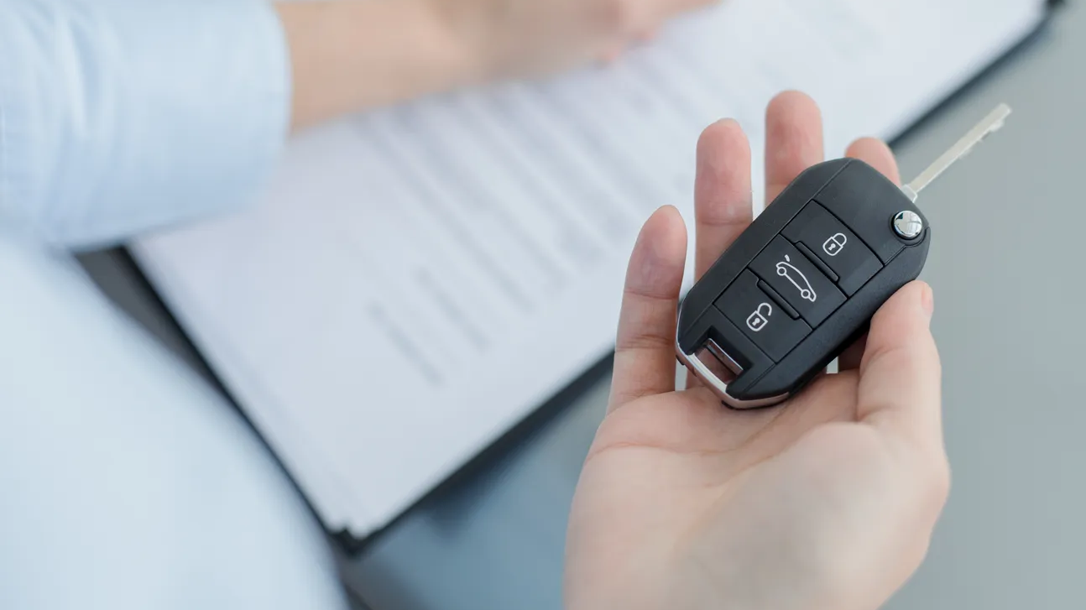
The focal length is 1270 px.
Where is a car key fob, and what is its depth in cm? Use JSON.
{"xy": [807, 276], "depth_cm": 33.5}
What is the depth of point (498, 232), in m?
0.432
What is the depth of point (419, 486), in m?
0.407
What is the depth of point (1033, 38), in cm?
45.9
